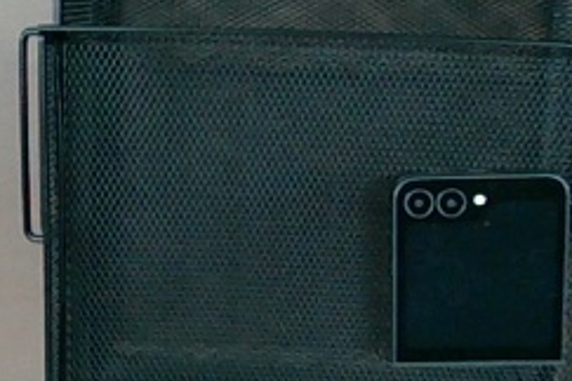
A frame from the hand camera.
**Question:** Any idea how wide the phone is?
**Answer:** 2.8 inches

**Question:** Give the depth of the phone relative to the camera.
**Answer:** 14.8 inches

